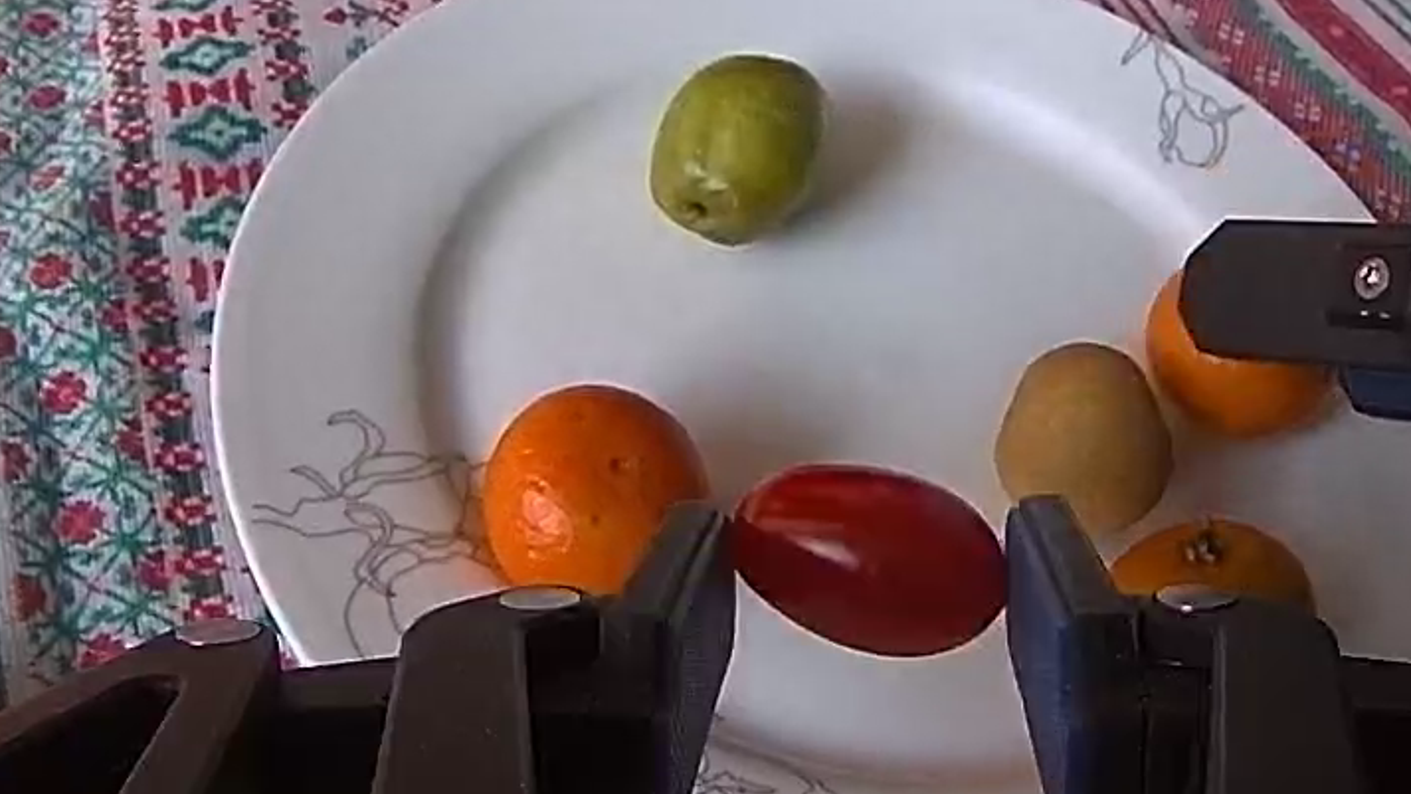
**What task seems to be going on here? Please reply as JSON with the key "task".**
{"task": "gripping a red oval fruit-like item on a plate"}

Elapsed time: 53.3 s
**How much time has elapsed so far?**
53.3 s

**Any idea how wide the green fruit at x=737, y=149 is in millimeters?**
26

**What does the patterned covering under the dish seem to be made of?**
It looks like woven or printed fabric.

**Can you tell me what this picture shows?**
A dark gripper reaches over a white plate holding orange, green, brownish and red fruit-like items, set on a colourful patterned cloth.

